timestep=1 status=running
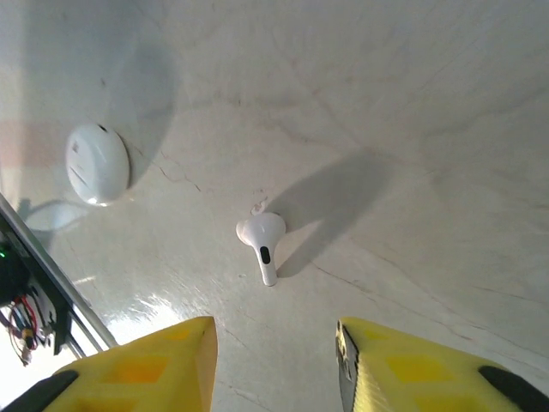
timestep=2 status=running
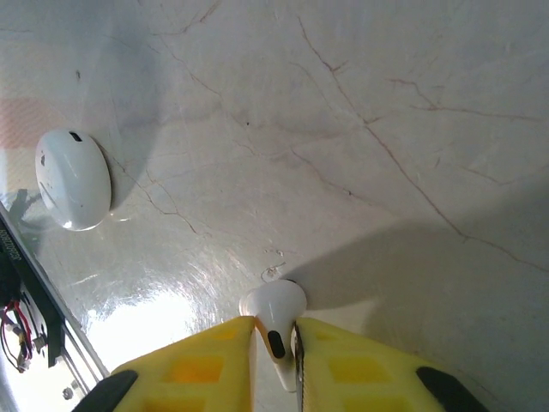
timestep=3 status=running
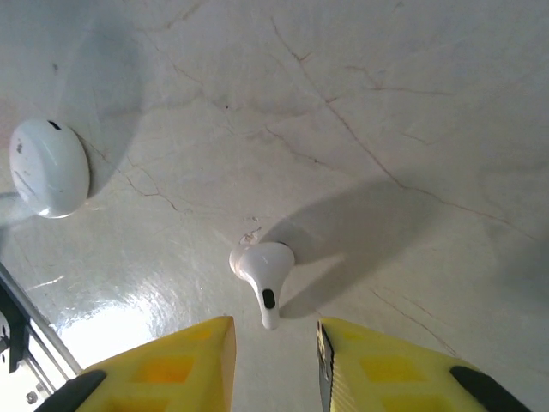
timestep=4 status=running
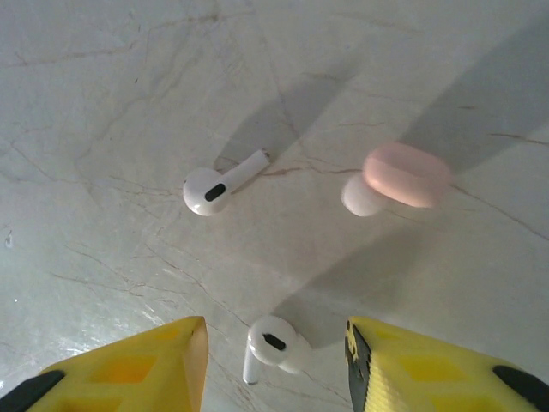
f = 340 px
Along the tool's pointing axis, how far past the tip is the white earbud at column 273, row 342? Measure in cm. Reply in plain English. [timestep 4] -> 1.8 centimeters forward.
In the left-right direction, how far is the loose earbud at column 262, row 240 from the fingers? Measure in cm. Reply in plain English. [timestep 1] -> 0.5 centimeters left or so.
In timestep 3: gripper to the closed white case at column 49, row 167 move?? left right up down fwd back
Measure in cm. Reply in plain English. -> Looks like 10.2 centimeters left, 2.1 centimeters up and 7.6 centimeters forward.
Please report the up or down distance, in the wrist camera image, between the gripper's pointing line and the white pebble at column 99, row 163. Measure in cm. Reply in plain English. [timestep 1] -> 1.1 centimeters up.
